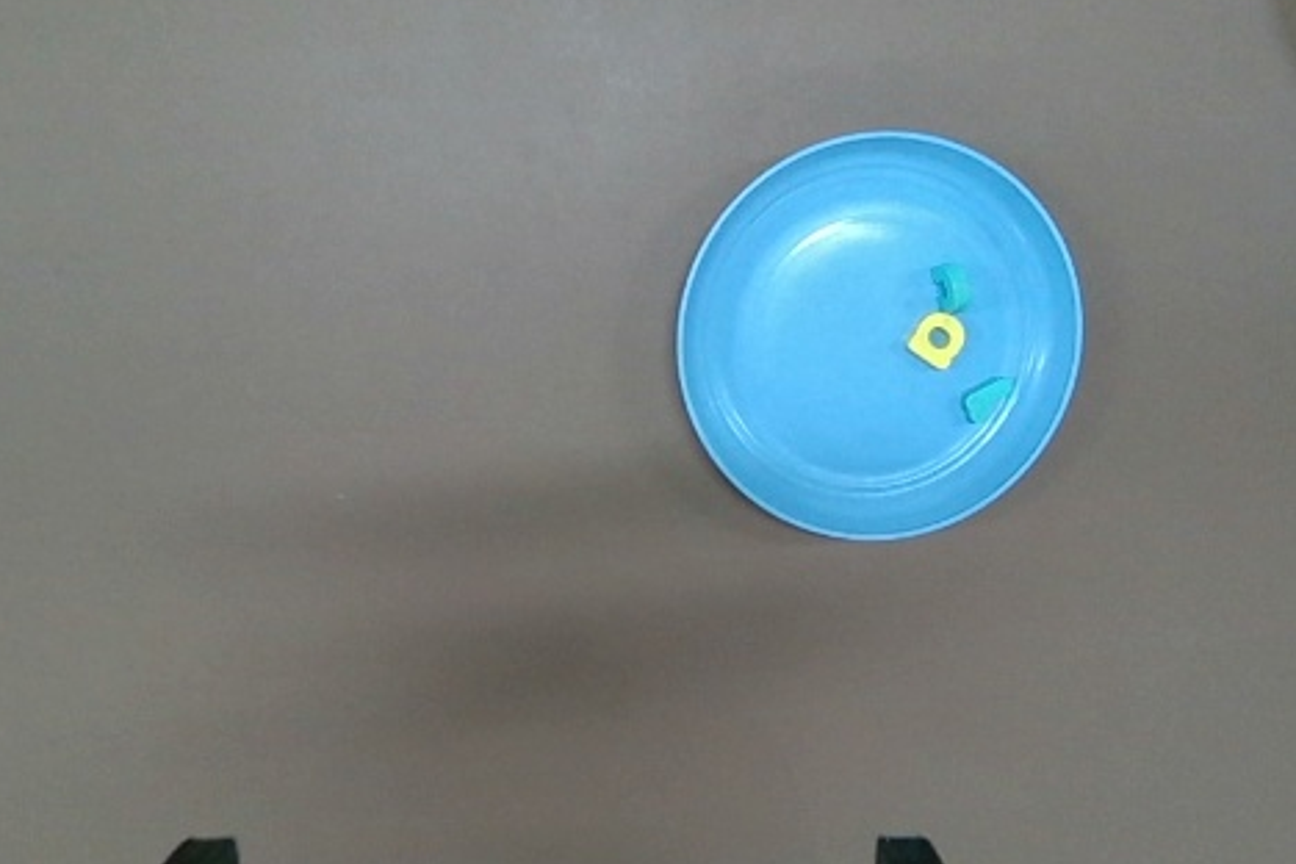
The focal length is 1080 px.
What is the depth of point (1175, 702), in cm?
58.2
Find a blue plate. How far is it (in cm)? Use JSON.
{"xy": [821, 416], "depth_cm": 54.1}
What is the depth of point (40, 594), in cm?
55.2
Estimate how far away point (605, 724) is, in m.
0.57
